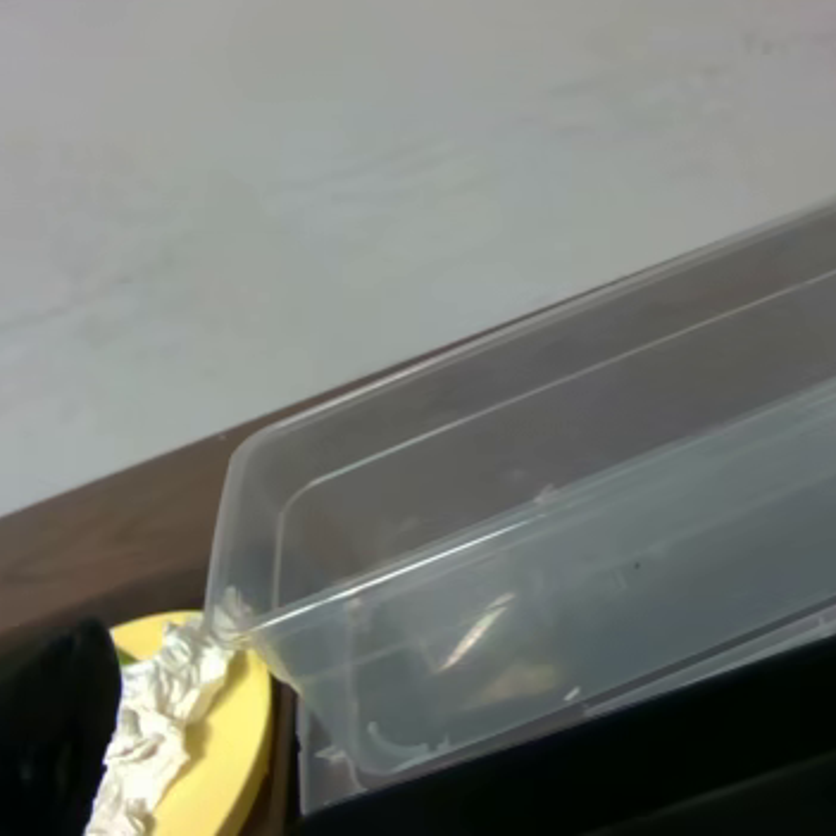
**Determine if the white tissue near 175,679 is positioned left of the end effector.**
yes

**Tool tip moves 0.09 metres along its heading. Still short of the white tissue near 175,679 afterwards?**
yes

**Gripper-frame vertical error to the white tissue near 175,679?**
0.188 metres down

